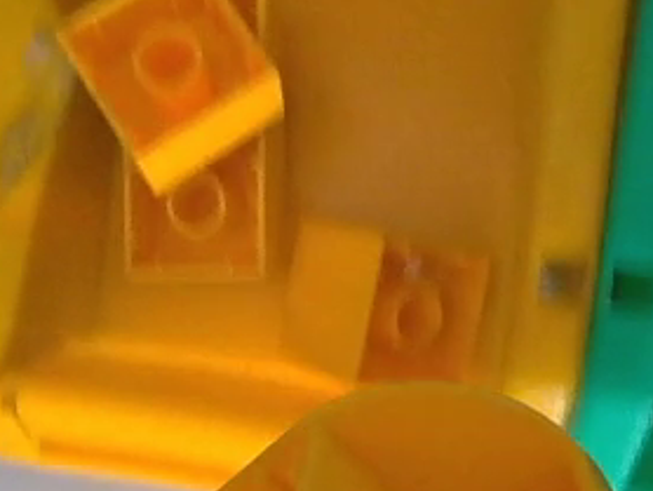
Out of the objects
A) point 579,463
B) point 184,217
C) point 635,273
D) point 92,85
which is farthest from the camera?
point 184,217

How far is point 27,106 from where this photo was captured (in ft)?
0.610

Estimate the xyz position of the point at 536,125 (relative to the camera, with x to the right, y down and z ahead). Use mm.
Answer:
(31, -17, 141)

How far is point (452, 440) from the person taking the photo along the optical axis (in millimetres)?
82

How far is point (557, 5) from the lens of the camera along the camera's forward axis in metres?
0.137

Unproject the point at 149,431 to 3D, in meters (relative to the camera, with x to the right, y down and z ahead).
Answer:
(-0.036, 0.037, 0.182)

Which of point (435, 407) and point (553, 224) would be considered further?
point (553, 224)

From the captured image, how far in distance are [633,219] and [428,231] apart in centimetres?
8.3

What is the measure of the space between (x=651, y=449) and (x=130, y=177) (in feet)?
0.389

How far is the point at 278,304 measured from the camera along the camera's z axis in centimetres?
21.7

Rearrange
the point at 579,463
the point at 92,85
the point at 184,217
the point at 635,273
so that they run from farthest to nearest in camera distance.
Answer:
the point at 184,217 → the point at 92,85 → the point at 635,273 → the point at 579,463

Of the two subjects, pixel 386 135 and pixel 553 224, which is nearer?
pixel 553 224

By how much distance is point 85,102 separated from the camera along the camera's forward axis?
20.7 cm

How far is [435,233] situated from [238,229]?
4.5 centimetres

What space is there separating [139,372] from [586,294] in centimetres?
10.6

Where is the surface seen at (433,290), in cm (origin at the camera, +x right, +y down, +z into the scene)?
(2.2, 1.0, 19.5)

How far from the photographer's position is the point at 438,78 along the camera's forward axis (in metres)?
0.212

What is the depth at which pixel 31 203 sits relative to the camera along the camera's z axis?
19.1 cm

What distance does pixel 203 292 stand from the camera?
221 millimetres

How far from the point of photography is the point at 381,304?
19.0 centimetres

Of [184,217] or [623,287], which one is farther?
[184,217]

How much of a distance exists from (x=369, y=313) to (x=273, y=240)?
0.096ft

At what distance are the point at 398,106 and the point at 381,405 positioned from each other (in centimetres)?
13.9
